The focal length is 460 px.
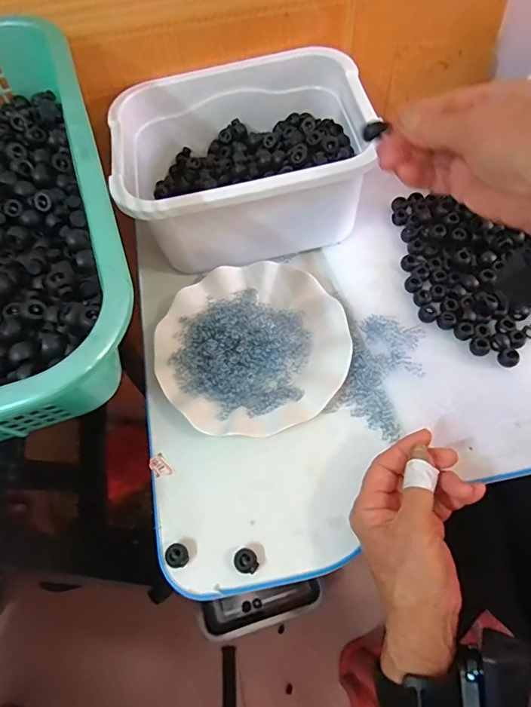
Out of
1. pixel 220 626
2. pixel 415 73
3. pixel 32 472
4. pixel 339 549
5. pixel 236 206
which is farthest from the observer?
pixel 220 626

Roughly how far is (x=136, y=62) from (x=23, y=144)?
0.512 ft

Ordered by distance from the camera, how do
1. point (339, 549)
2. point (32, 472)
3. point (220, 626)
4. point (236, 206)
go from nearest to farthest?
point (339, 549)
point (236, 206)
point (32, 472)
point (220, 626)

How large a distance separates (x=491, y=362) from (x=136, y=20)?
1.531ft

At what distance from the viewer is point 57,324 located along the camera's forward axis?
295 millimetres

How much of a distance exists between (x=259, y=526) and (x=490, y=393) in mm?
241

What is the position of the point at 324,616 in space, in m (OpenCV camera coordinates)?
(0.112, 0.498, 0.860)

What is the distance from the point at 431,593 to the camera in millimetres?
297

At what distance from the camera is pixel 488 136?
280 mm

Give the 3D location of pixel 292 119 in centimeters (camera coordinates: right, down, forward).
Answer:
(3.1, -26.9, 52.2)

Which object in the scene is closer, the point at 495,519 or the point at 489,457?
the point at 489,457

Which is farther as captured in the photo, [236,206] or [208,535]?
[236,206]

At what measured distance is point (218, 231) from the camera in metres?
0.442

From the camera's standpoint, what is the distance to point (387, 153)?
336 mm

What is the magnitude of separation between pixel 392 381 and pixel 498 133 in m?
0.219

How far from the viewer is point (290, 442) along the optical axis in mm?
407

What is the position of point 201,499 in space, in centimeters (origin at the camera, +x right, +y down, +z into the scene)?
(-5.5, 12.5, 39.0)

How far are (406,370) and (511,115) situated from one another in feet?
0.719

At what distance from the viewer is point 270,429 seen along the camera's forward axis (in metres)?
0.394

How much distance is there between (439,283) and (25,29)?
1.455 ft

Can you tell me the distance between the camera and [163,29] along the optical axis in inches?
17.52

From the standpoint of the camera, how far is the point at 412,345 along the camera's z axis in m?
0.436

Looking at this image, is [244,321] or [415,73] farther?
[415,73]
